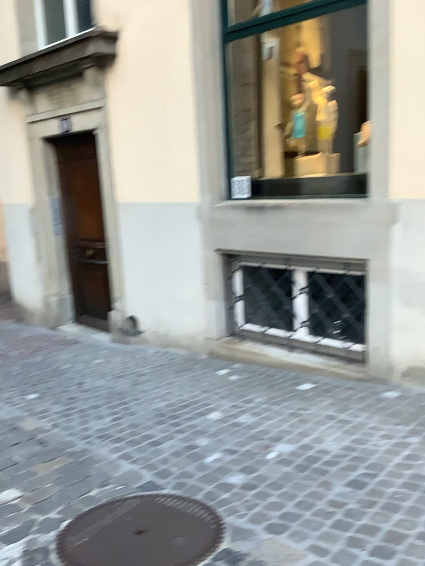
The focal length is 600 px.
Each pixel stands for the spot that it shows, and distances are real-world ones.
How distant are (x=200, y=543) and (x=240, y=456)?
833mm

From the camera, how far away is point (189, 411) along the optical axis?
13.5 feet

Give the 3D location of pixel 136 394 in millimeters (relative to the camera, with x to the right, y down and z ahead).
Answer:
(-586, 864, 4588)

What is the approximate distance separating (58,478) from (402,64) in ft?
10.3

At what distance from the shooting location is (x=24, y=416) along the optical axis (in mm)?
4285

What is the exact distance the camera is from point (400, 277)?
3912 millimetres

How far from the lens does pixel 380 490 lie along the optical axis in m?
2.76

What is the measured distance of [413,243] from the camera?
12.5 feet

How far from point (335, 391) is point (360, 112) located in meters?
1.91

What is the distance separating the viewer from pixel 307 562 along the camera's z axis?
2293 mm

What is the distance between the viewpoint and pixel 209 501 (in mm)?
2861

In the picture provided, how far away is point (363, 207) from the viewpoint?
13.2ft

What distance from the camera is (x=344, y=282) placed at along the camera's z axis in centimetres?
432

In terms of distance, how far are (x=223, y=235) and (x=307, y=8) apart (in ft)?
5.94

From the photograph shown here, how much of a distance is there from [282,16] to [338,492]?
3.39 metres

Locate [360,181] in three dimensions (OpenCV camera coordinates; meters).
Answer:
(1.01, -0.69, 4.09)

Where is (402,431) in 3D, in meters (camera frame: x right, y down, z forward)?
(1.07, 0.83, 3.36)

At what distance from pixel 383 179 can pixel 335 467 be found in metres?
1.86
